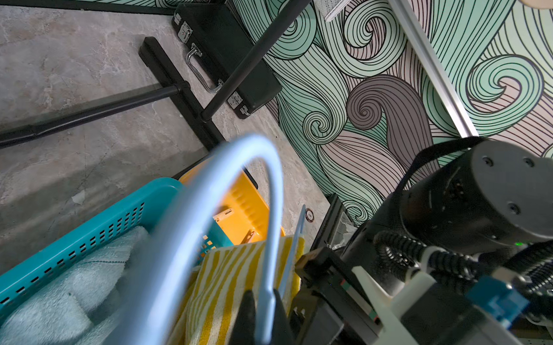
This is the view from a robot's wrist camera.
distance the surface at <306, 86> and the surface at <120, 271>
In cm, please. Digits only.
65.7
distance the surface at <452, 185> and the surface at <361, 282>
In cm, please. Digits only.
8.4
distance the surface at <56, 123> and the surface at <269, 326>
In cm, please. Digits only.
40.2
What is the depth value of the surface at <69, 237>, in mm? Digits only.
202
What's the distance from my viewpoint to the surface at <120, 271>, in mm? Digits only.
248
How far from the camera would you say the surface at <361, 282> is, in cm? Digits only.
14.0
